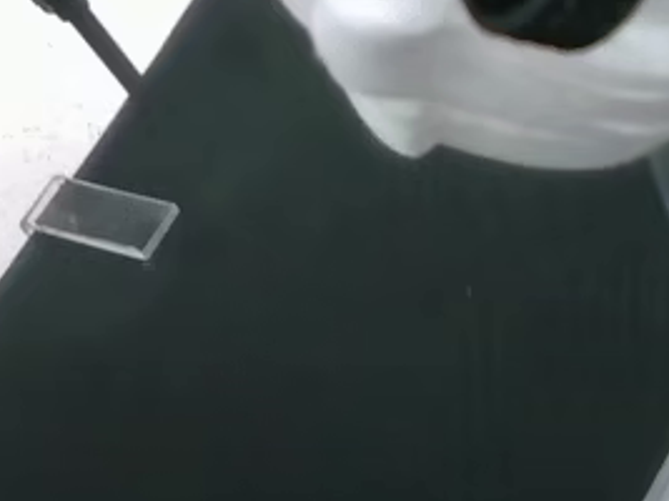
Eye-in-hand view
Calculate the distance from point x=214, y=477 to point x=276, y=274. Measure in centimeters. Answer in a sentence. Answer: My estimate is 5.8 centimetres.
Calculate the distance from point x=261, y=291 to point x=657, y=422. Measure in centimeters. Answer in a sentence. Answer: My estimate is 11.0 centimetres.
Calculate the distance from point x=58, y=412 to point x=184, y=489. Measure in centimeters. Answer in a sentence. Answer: My estimate is 4.7 centimetres.
